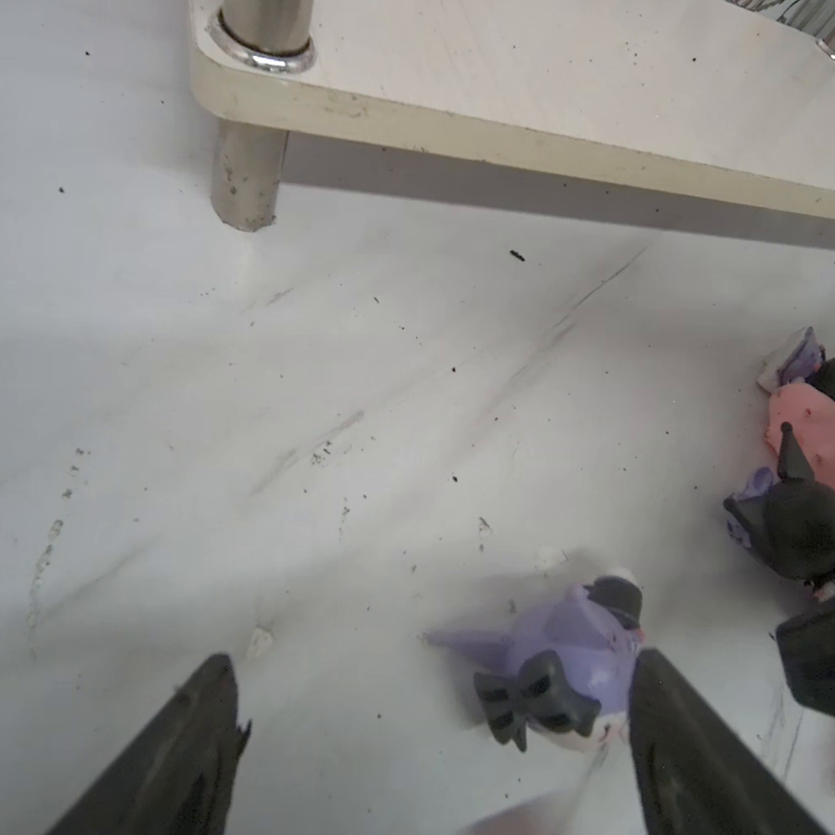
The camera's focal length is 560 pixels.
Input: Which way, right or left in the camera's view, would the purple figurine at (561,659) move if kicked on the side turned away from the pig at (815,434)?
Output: right
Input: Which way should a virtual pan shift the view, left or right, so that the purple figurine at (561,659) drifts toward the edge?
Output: left
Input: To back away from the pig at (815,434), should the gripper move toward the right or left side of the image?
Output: left
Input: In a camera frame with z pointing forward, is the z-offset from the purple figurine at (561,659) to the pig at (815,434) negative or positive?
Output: positive
